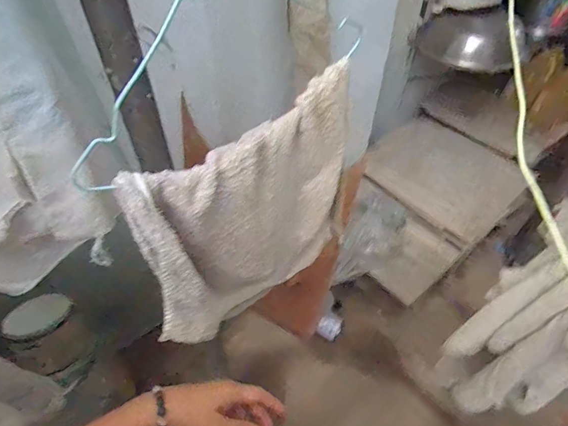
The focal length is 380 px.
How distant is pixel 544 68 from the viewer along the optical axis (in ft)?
6.185

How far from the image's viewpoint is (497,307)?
613 millimetres

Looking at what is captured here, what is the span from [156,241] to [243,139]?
0.505 feet

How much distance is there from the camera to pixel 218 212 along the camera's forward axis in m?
0.451

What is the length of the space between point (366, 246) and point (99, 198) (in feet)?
3.957

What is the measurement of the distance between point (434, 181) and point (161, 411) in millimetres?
1620

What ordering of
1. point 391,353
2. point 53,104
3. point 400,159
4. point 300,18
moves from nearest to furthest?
point 53,104
point 300,18
point 391,353
point 400,159

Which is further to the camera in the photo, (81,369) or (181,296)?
(81,369)

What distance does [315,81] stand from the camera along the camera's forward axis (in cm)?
45.6

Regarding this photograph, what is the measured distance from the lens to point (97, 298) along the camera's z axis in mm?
1142

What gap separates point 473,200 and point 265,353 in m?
1.063

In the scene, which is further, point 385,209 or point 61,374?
point 385,209

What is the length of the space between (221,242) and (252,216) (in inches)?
2.13

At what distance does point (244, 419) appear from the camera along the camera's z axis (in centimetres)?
44.3

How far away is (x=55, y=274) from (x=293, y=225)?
2.479 ft

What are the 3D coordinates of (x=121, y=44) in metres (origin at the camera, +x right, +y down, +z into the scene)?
(-0.189, -0.195, 0.435)

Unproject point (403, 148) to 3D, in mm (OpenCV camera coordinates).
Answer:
(586, -314, 1885)

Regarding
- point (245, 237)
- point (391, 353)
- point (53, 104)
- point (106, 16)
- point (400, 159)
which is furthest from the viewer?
point (400, 159)

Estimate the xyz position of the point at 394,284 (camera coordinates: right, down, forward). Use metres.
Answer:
(0.427, 0.279, 1.472)

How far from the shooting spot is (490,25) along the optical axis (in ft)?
5.269

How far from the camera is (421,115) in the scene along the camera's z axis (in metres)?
2.039

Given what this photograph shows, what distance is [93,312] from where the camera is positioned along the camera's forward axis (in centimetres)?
114.0

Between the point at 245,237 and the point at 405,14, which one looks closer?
the point at 245,237
